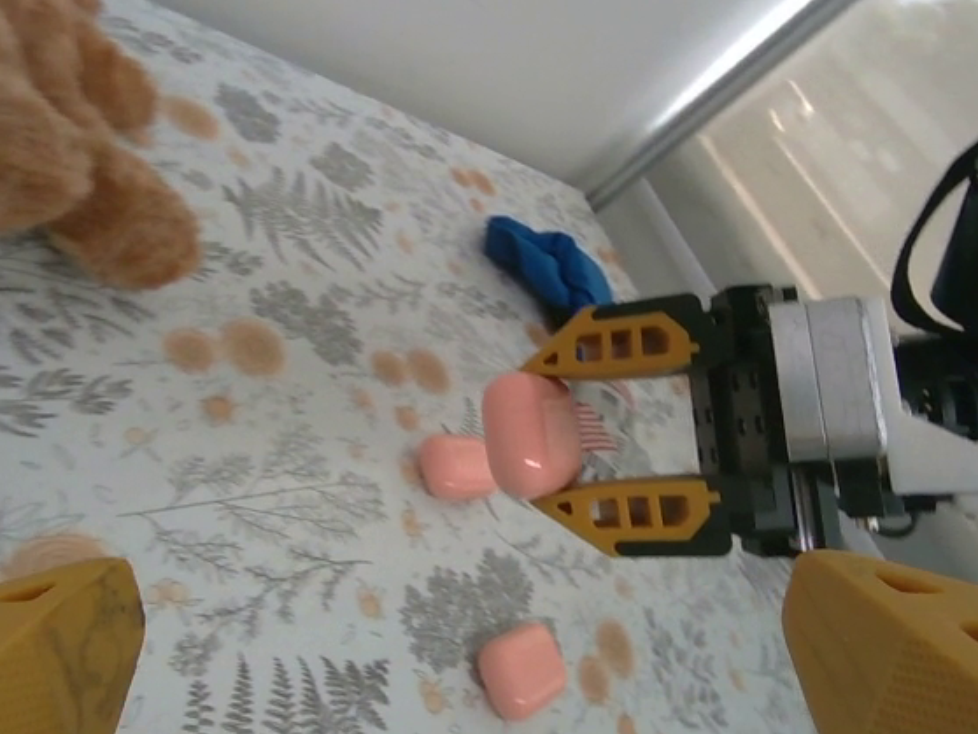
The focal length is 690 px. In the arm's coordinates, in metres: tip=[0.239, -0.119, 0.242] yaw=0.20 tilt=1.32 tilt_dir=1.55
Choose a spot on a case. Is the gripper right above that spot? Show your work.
Case: at (530, 430)
Spot straight below the gripper: below the picture
Offset right in the picture ≈ 0.081 m
Offset up in the picture ≈ 0.102 m
Picture right, in the arm's axes = (cos(yaw), sin(yaw)) = (cos(0.20), sin(0.20)) = (0.980, 0.199)
Picture up, in the arm's axes = (-sin(yaw), cos(yaw)) = (-0.199, 0.980)
Move = offset right * picture right + offset up * picture up = 0.081 * (0.980, 0.199) + 0.102 * (-0.199, 0.980) = (0.059, 0.116) m
Target = tip + move = (0.239, -0.119) + (0.059, 0.116) = (0.298, -0.003) m
Distance to move = sqrt(0.059^2 + 0.116^2) = 0.130 m
Lined up (within 0.02 m)? 0.130 >= 0.02, so no
